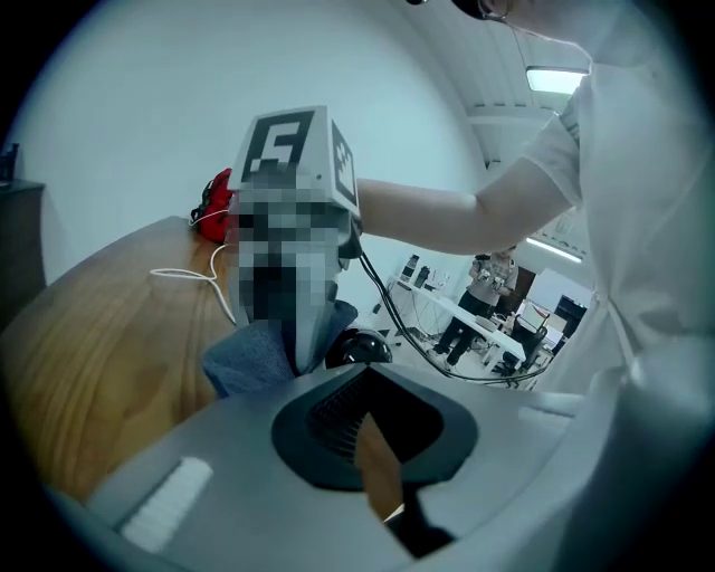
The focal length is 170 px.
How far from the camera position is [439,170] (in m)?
1.388

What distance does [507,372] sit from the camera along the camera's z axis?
2088 millimetres

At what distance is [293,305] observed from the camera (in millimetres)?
128

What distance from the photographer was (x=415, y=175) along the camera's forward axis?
1.249m

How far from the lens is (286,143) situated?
0.103m

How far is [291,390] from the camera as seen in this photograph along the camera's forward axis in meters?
0.056

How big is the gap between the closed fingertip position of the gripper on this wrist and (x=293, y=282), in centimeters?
8.5

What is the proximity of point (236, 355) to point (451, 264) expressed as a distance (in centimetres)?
250.6

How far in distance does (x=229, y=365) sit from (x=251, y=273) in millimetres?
77

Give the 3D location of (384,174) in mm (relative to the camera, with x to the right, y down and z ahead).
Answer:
(169, -781, 1085)

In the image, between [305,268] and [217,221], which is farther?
[217,221]

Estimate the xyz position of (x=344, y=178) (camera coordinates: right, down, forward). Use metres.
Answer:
(-0.013, -0.083, 0.121)

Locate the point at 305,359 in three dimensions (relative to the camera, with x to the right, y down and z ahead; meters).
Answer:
(-0.045, 0.062, 0.127)

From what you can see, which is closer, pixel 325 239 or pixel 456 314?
pixel 325 239

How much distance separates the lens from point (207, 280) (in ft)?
0.908

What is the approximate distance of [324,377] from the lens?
2.77 inches

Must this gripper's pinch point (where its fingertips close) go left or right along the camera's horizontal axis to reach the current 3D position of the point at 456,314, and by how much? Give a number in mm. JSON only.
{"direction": "right", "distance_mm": 698}

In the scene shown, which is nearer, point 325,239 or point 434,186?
point 325,239

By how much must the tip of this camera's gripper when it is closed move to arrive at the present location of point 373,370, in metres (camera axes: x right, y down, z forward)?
(-0.002, -0.009, -0.030)

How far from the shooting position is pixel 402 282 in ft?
4.998

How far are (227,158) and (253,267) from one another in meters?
0.875

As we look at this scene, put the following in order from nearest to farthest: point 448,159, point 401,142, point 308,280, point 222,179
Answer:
point 308,280
point 222,179
point 401,142
point 448,159

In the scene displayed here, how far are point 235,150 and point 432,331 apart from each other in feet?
9.653

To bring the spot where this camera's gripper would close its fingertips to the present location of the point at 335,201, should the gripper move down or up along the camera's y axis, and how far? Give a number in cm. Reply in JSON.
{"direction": "up", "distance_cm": 11.1}

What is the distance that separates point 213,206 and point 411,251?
155.9cm

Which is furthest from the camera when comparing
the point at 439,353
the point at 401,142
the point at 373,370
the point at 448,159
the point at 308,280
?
the point at 439,353

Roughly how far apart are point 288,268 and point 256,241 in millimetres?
38
